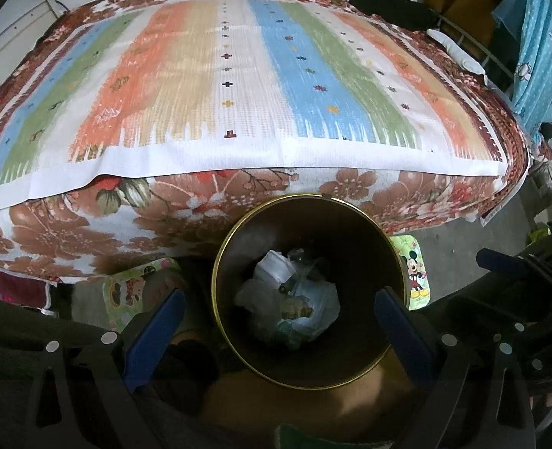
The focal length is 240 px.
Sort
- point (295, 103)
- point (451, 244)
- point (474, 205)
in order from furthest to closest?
1. point (451, 244)
2. point (474, 205)
3. point (295, 103)

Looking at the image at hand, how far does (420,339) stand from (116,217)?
0.33 meters

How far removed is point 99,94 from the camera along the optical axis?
0.876ft

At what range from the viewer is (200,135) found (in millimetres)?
248

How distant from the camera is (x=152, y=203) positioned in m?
0.26

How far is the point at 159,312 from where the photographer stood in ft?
0.28

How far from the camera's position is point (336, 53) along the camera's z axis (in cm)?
41.9

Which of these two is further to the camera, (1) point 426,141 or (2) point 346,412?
(1) point 426,141

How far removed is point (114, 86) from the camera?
27.7 cm

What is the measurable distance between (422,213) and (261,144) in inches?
17.21

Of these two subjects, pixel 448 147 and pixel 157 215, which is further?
pixel 448 147

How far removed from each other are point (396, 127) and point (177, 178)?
33.3cm

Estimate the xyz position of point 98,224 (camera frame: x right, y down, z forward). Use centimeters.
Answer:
(-24.4, 0.0, 25.7)

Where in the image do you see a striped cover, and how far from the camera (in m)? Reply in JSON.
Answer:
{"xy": [237, 86], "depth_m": 0.298}

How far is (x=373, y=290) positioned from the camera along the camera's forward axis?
1.102ft

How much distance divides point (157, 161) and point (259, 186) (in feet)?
0.41

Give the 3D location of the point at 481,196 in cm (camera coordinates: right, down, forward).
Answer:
(58.0, -8.1, 47.5)

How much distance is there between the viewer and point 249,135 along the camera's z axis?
0.854 ft
